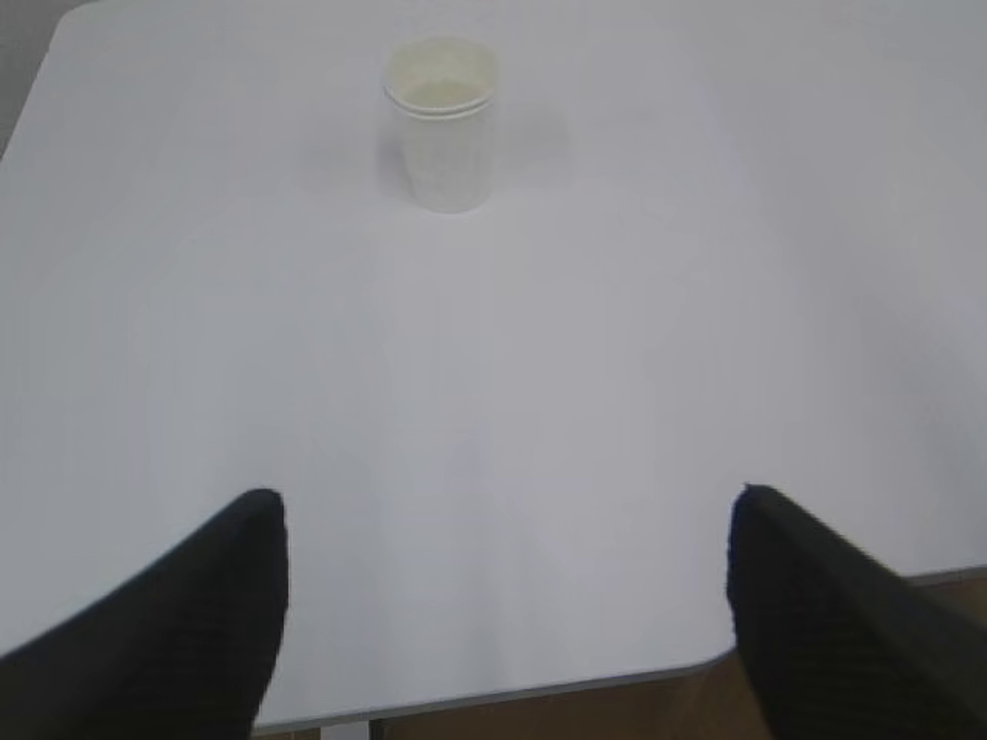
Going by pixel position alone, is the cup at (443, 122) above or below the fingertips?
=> above
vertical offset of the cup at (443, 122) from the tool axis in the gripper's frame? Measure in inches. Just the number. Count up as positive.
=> 1.5
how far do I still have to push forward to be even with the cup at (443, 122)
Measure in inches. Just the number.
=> 12.4
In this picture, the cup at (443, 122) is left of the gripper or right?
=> left
